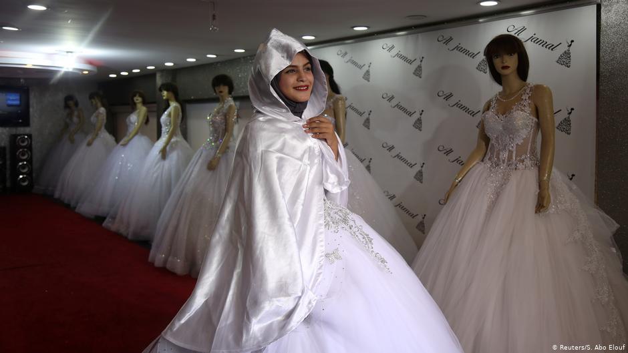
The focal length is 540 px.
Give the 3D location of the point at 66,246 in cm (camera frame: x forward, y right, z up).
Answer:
(598, -275, -78)

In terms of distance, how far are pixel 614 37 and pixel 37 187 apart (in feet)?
21.1

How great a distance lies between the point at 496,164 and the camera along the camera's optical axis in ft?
11.0

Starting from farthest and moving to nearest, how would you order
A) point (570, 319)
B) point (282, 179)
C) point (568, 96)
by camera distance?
1. point (568, 96)
2. point (570, 319)
3. point (282, 179)

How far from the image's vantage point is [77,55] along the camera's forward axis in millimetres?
6473

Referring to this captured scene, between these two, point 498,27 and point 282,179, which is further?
point 498,27

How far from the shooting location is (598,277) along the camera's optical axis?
9.40 feet

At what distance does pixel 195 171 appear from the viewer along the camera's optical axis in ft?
17.6

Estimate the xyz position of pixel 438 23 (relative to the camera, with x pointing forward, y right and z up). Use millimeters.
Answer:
(4992, 1154, 1417)

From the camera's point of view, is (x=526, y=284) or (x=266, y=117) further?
(x=526, y=284)

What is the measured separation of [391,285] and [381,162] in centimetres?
382

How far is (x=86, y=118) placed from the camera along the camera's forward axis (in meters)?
6.78

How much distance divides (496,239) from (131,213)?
15.2ft

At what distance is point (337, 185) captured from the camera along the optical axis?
2.13m

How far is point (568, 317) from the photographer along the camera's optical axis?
2723 mm

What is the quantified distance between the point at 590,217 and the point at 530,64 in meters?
1.65

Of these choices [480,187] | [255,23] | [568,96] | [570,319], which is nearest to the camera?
[570,319]

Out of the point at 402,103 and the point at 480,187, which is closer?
the point at 480,187

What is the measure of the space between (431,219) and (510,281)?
239cm

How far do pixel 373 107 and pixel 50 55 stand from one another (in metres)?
3.90

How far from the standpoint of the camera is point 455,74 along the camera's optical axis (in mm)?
4922

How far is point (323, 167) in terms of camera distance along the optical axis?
210 cm

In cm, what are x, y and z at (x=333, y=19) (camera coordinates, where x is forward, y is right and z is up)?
(484, 17, 141)
